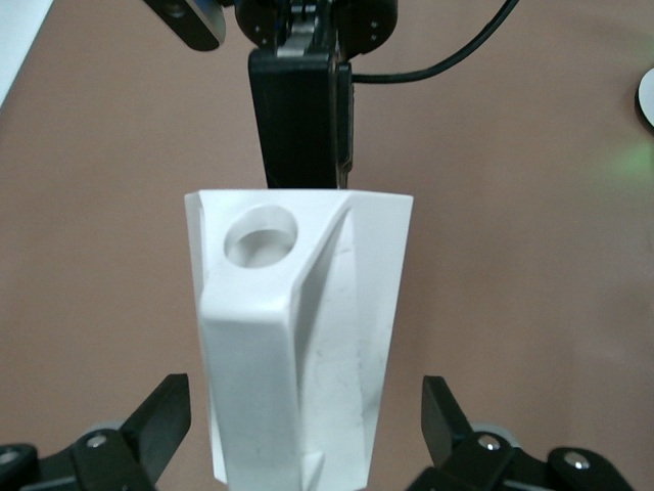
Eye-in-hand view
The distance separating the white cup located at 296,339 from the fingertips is 6 cm.
